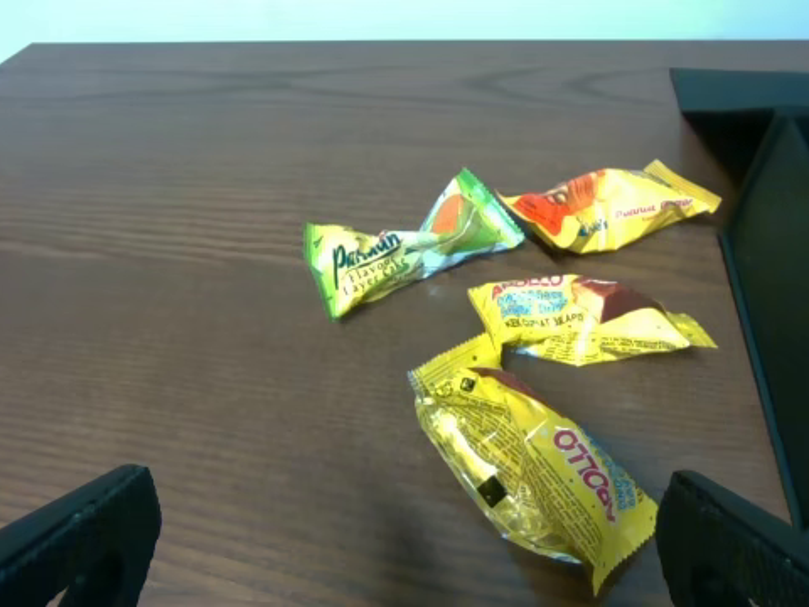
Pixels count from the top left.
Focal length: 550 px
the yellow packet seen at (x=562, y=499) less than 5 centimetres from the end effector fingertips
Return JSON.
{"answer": false}
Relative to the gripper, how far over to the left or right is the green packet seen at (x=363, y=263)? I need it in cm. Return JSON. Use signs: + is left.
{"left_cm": 2.1}
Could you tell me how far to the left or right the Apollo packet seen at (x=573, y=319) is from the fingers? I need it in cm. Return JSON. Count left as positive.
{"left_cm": -8.3}
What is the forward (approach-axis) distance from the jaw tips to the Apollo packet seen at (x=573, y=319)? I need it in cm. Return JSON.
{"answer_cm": 16.4}
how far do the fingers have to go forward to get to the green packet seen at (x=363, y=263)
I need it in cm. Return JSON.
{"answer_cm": 20.2}
